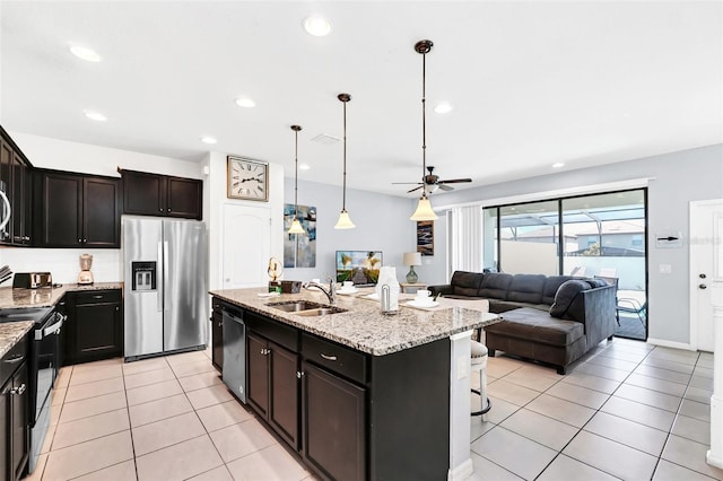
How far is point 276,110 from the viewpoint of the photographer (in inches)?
126

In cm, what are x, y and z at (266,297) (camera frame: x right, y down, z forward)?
(-85, 51, 299)

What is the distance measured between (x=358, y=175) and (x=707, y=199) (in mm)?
4809

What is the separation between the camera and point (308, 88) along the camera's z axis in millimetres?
2773

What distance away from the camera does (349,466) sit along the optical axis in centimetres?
162

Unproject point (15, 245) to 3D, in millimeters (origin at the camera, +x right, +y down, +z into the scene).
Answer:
(-3403, 50, 3293)

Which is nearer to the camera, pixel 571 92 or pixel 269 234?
pixel 571 92

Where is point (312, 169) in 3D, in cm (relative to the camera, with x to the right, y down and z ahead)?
(-81, -116, 550)

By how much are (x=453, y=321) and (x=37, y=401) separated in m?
2.63

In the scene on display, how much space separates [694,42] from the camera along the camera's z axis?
2.17 meters

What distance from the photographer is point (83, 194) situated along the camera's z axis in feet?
13.3

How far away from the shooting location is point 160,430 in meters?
2.47

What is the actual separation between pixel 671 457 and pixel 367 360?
87.3 inches

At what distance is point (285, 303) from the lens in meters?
2.81

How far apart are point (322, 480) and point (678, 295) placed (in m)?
5.27

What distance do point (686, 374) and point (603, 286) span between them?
50.6 inches

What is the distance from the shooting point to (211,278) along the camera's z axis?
14.9 feet

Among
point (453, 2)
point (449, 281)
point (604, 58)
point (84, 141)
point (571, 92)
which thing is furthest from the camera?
point (449, 281)

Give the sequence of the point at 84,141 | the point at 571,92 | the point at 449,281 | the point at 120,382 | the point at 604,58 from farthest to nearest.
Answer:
1. the point at 449,281
2. the point at 84,141
3. the point at 120,382
4. the point at 571,92
5. the point at 604,58

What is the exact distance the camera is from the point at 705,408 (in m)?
2.79

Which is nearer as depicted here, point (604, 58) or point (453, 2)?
point (453, 2)

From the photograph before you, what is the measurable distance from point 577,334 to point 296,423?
10.9 feet

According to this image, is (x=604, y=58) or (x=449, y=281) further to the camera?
(x=449, y=281)
